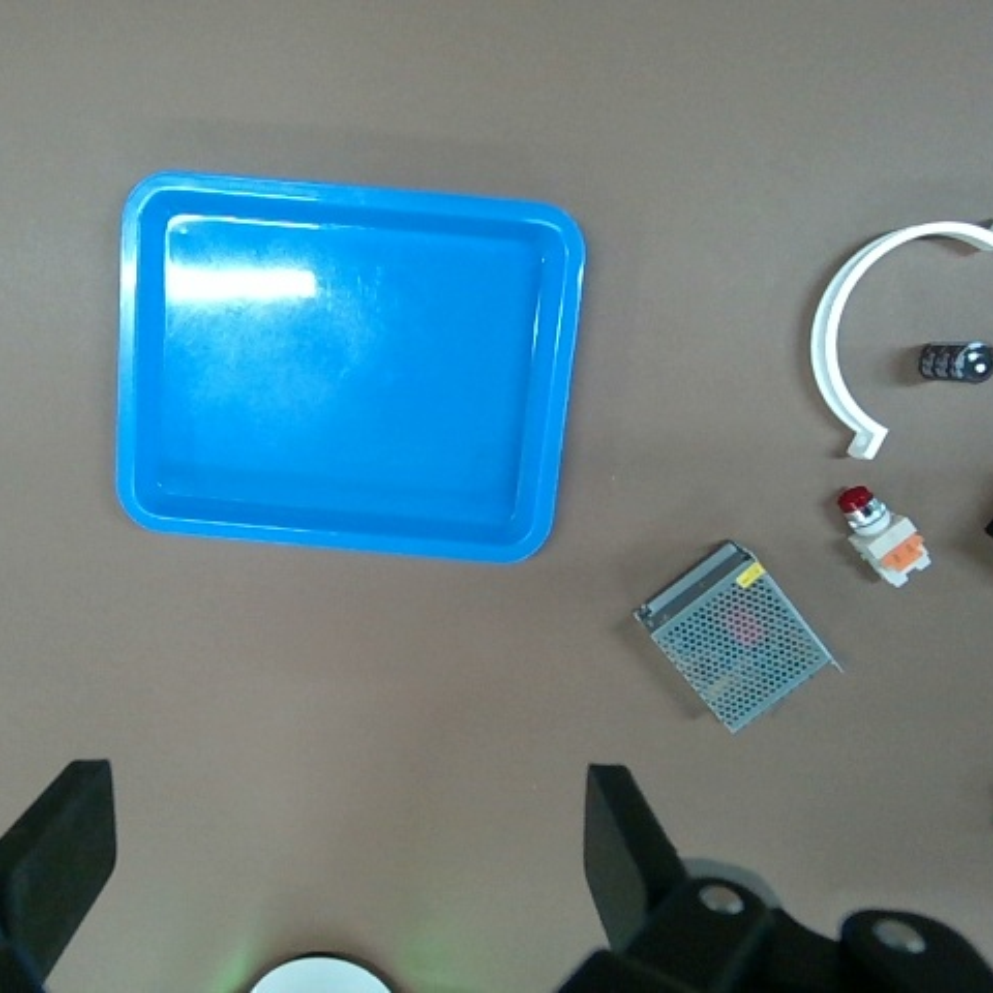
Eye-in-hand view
Question: Before I do anything, I need to know how wide the blue tray is. Use mm.
Answer: The blue tray is approximately 332 mm in width.

Question: Along the viewing direction, how far away is the capacitor at (x=946, y=360), in mm?
Answer: The z-distance from the camera to the capacitor at (x=946, y=360) is 583 mm.

